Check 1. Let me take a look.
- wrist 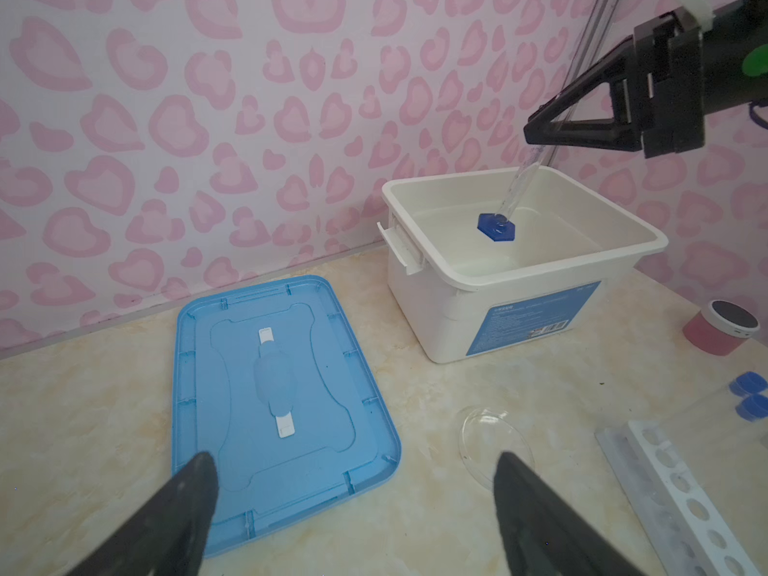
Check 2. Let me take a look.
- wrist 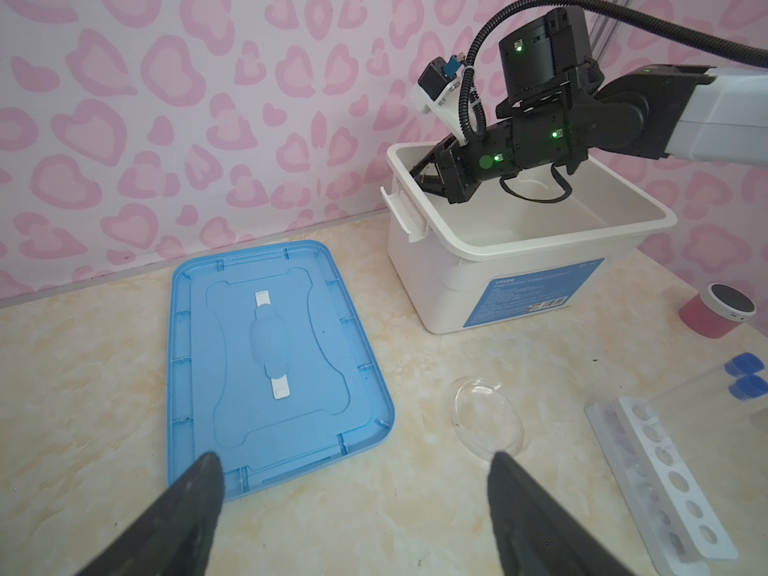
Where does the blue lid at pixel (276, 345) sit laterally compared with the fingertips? Left 9.5 cm.
